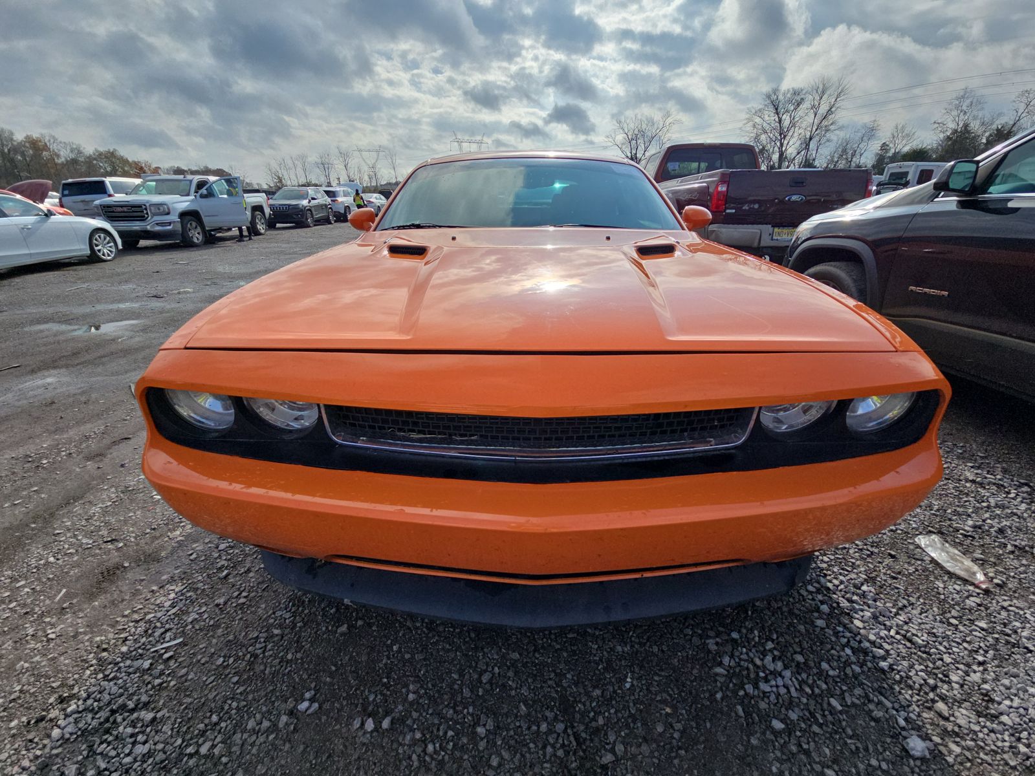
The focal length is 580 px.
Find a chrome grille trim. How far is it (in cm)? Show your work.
Position in the image: (538, 432)
Opposite edges: (327, 432), (750, 432)
Span in the image = 750 - 327 = 423 px
Physical span: about 100.7 cm
Depth = focal length * physical span / span in the image = 580 * 100.7 / 423 = 138.1 cm
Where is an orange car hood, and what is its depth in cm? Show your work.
Position in the image: (533, 300)
Opposite edges: (207, 310), (890, 346)
Span in the image = sqrt((890 - 207)^2 + (346 - 310)^2) = 684 px
Physical span: about 185.5 cm
Depth = focal length * physical span / span in the image = 580 * 185.5 / 684 = 157.3 cm
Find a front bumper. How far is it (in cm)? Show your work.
Position in the image: (541, 510)
Opposite edges: (143, 467), (938, 467)
Span in the image = 938 - 143 = 795 px
Physical span: about 180.4 cm
Depth = focal length * physical span / span in the image = 580 * 180.4 / 795 = 131.6 cm
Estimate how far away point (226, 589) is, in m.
1.98
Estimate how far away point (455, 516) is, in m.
1.28
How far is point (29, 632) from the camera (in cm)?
181.2
